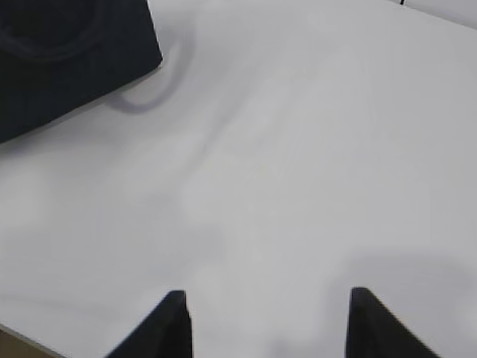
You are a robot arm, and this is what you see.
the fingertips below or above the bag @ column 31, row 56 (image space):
below
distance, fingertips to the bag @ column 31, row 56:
36.0 cm
